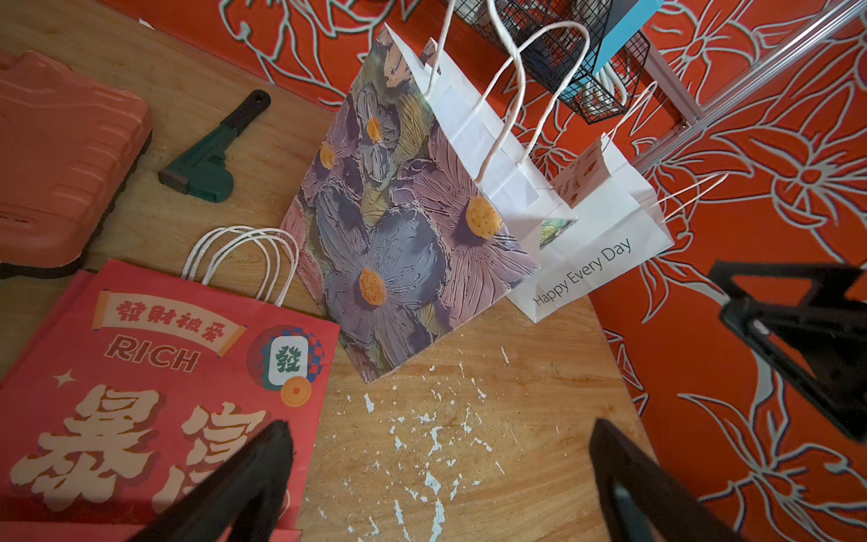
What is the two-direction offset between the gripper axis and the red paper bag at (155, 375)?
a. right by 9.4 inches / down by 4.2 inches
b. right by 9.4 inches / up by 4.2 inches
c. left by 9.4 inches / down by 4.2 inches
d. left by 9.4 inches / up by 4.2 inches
c
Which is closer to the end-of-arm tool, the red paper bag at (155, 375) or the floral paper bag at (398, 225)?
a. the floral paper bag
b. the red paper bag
a
